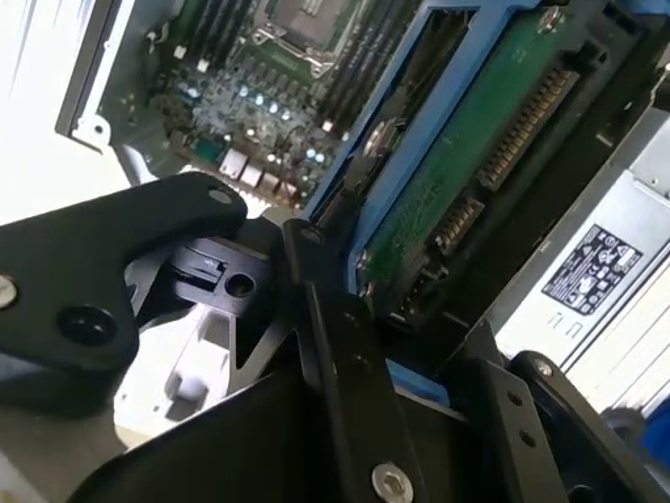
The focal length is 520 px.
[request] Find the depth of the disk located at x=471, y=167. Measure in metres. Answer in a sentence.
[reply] The disk located at x=471, y=167 lies at roughly 0.106 m from the camera.
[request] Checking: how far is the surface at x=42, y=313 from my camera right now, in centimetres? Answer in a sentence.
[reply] The camera is separated from the surface at x=42, y=313 by 6.9 cm.
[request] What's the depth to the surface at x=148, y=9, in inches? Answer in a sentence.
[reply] The distance from the camera to the surface at x=148, y=9 is 14.4 in.
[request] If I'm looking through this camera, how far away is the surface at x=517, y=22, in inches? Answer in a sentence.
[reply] The range from the camera to the surface at x=517, y=22 is 4.4 in.
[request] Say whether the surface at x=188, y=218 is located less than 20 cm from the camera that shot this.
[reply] yes
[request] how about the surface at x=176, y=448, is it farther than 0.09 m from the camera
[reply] no
